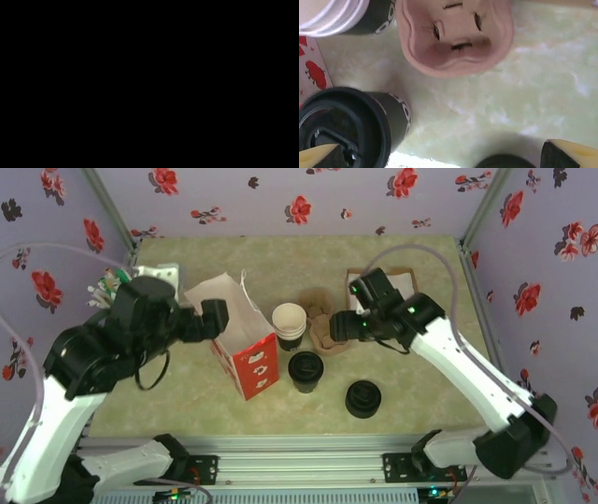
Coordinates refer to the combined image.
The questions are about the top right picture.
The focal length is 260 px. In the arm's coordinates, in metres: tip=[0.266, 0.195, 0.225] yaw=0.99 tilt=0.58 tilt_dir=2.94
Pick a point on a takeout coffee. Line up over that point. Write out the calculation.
Takeout coffee: pixel (352, 121)
Spot straight below the gripper: (486, 99)
Gap right in the image ≈ -0.094 m
Gap up in the image ≈ -0.005 m
Image right, in the arm's axes = (cos(yaw), sin(yaw)) = (cos(0.99), sin(0.99)) = (0.549, 0.836)
Image up, in the arm's axes = (-sin(yaw), cos(yaw)) = (-0.836, 0.549)
Move = gap right × image right + gap up × image up = -0.094 × (0.549, 0.836) + (-0.005) × (-0.836, 0.549) = (-0.047, -0.081) m
Target = tip + move = (0.266, 0.195) + (-0.047, -0.081) = (0.219, 0.114) m
Length of the move = √((-0.047)² + (-0.081)²) = 0.094 m
Lined up to begin with (within 0.02 m)? 0.094 ≥ 0.02, so no
